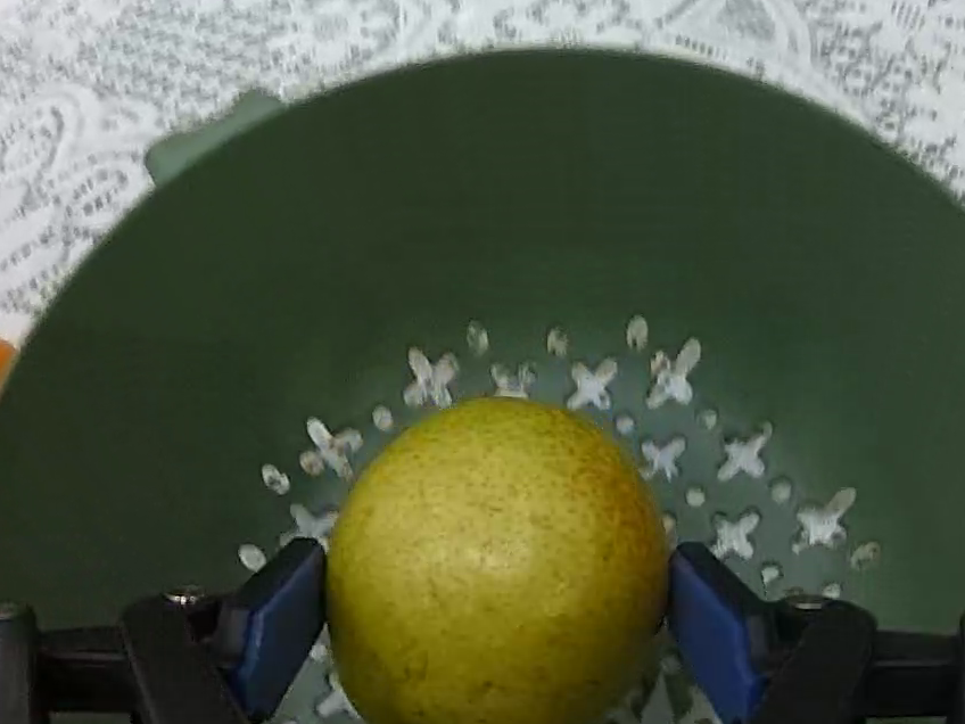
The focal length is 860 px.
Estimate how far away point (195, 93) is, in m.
0.317
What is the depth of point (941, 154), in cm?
25.4
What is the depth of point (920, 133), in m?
0.260
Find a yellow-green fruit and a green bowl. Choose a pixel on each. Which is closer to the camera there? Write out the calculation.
Yellow-green fruit: at (496, 557), depth ~ 11.6 cm
Green bowl: at (882, 424), depth ~ 17.1 cm
Comparison: 11.6 < 17.1
Closer to the camera: yellow-green fruit
